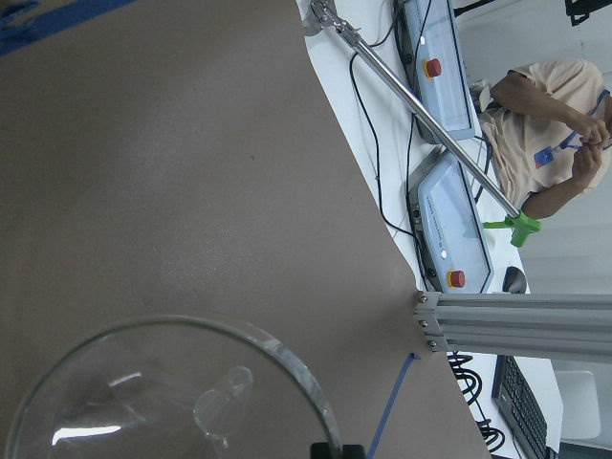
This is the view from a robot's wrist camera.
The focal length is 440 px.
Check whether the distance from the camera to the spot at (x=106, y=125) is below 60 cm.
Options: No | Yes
Yes
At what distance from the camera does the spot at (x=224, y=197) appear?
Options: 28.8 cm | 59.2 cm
28.8 cm
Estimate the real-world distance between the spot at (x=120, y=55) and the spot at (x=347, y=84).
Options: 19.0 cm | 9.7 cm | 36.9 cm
36.9 cm
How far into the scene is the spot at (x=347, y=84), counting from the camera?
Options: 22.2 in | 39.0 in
22.2 in
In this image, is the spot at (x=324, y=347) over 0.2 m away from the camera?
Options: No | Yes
Yes
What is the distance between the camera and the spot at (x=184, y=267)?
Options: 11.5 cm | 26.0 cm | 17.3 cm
26.0 cm
